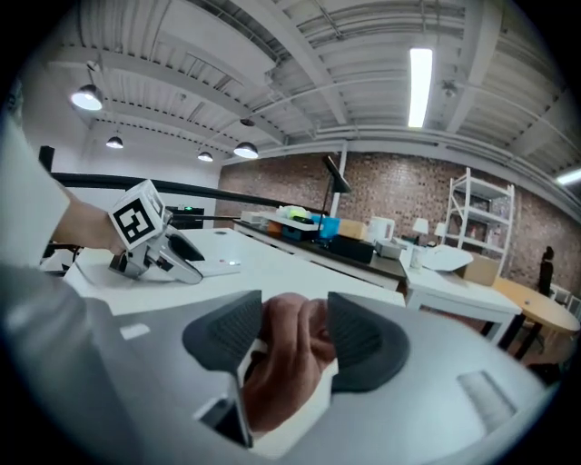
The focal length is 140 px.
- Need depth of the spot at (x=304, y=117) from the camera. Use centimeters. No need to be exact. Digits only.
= 228
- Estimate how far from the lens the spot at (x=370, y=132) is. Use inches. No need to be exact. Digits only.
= 79
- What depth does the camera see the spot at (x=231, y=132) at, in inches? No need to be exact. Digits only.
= 137
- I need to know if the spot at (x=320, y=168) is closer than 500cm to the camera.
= yes
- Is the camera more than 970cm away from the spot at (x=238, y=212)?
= no
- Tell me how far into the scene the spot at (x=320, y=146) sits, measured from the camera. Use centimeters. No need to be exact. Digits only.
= 297
